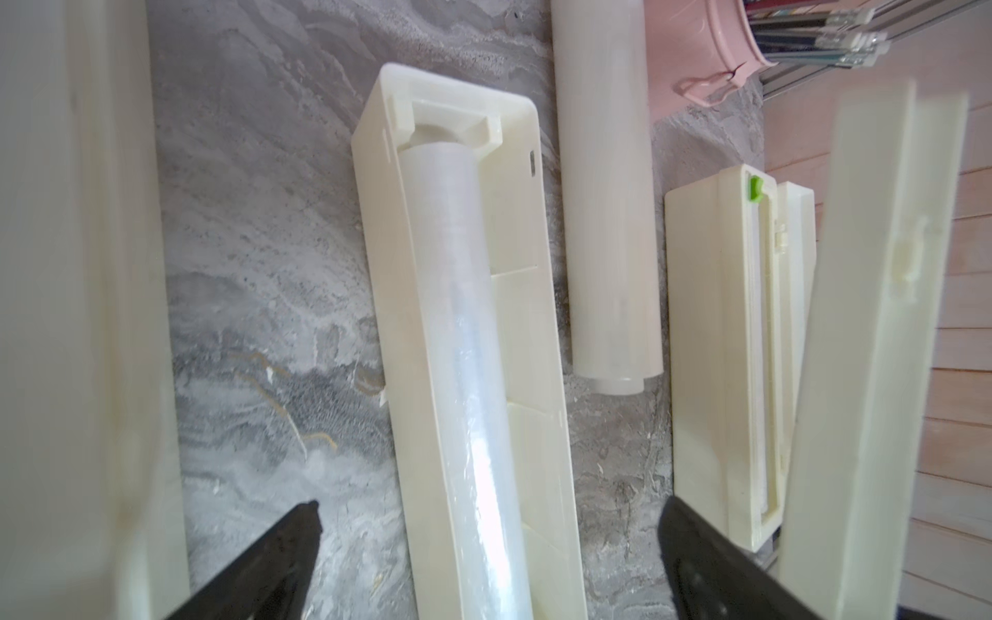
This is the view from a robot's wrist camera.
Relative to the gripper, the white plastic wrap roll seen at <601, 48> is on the right.
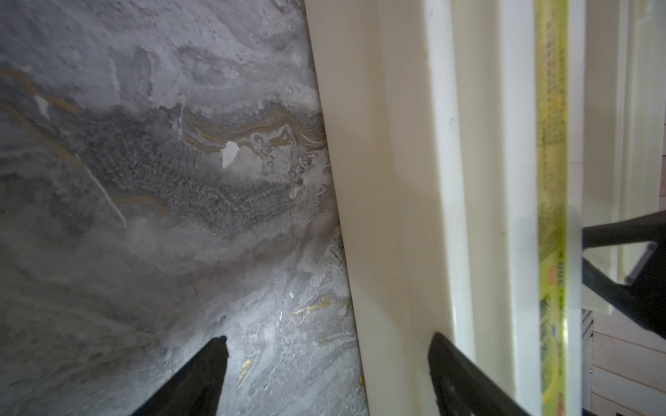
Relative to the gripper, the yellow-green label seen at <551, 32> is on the right.
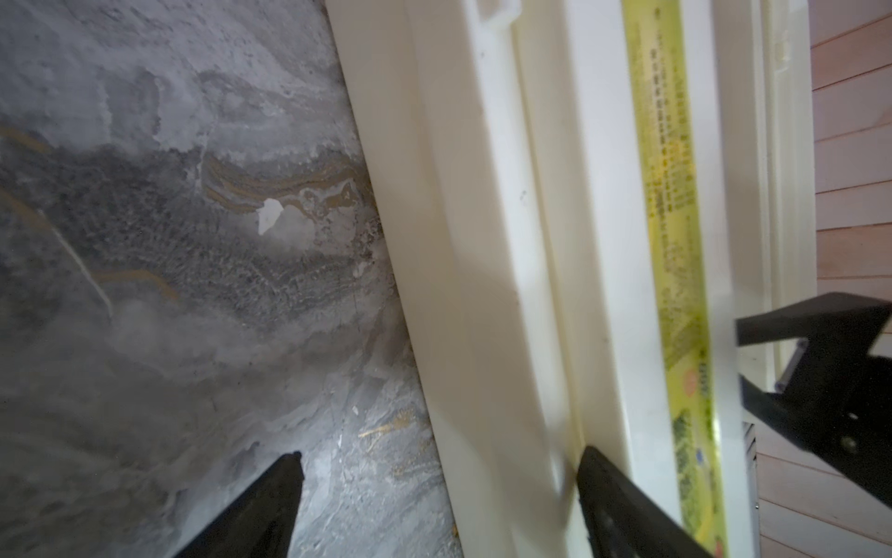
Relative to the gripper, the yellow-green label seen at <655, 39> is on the right.
